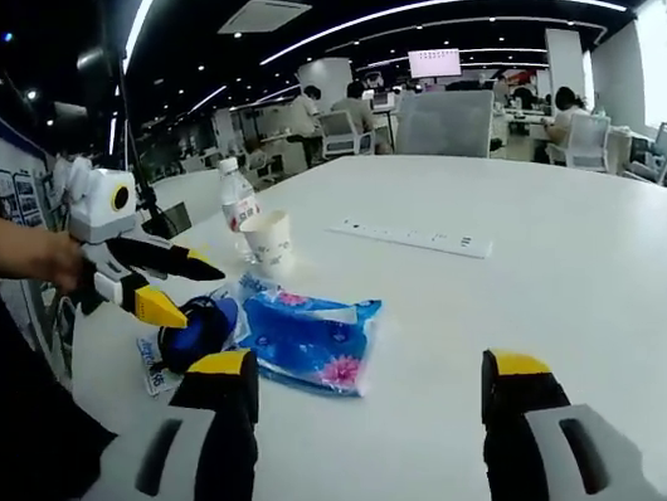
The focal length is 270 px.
> Estimate depth: the white power strip seen at <410, 237>.
(A) 85.3 cm
(B) 300.9 cm
(C) 45.4 cm
(D) 160.2 cm
(C) 45.4 cm
> Please report the distance between the lens and the surface at <541, 176>.
(A) 75.9 cm
(B) 48.9 cm
(B) 48.9 cm
> What's the distance to the surface at <470, 242> from the camera position?
(A) 171.8 cm
(B) 81.1 cm
(C) 38.3 cm
(D) 18.1 cm
(C) 38.3 cm
